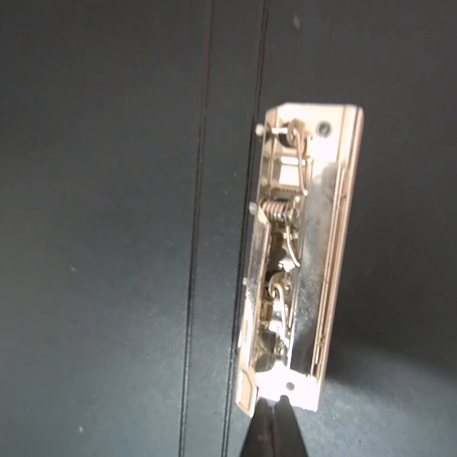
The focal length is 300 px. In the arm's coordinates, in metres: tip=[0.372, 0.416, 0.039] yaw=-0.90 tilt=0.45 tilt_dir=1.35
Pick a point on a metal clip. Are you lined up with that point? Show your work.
Metal clip: pixel (296, 259)
Spot straight below the gripper: (279, 384)
Error right in the picture ≈ 0.006 m
Error up in the picture ≈ 0.044 m
Picture right, in the arm's axes = (cos(yaw), sin(yaw)) = (cos(-0.90), sin(-0.90)) = (0.622, -0.783)
Picture up, in the arm's axes = (-sin(yaw), cos(yaw)) = (0.783, 0.622)
Move = error right × picture right + error up × picture up = 0.006 × (0.622, -0.783) + 0.044 × (0.783, 0.622) = (0.038, 0.023) m
Goal = tip + move = (0.372, 0.416) + (0.038, 0.023) = (0.410, 0.439) m
Distance to move = √(0.038² + 0.023²) = 0.044 m
Lined up (within 0.02 m)? 0.044 ≥ 0.02, so no
